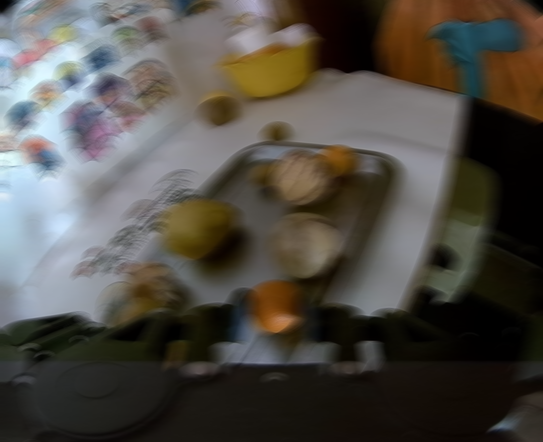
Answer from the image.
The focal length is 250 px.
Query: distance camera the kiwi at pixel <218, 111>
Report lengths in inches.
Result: 16.1
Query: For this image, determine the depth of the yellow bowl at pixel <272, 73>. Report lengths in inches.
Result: 15.3
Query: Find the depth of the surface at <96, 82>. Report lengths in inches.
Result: 11.6
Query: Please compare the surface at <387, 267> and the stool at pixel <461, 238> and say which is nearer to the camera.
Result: surface at <387, 267>
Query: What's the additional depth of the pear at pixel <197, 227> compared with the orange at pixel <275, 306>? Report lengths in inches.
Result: 2.9
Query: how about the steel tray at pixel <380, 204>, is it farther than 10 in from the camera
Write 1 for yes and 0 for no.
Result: 0
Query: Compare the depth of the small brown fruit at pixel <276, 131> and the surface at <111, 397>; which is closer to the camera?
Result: surface at <111, 397>
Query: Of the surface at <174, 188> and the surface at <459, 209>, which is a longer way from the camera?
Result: surface at <459, 209>
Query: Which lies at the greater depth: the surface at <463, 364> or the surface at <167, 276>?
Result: surface at <167, 276>
